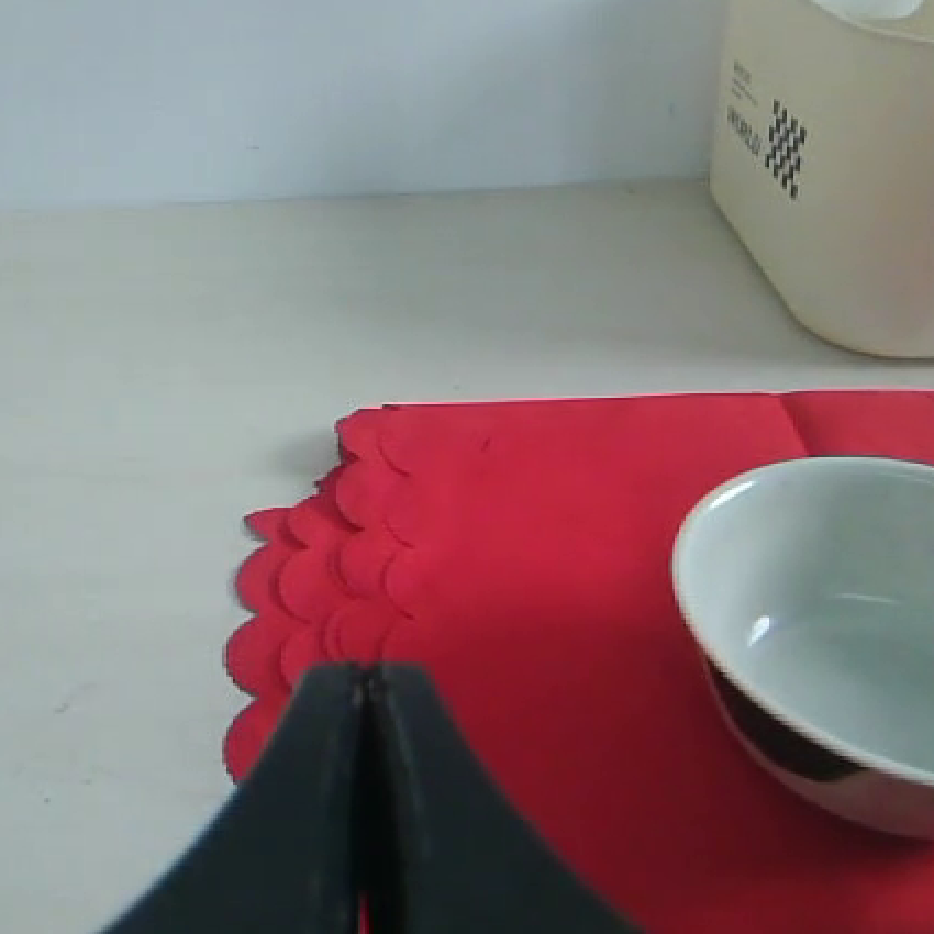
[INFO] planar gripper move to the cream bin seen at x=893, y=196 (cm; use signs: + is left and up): [-22, 1]
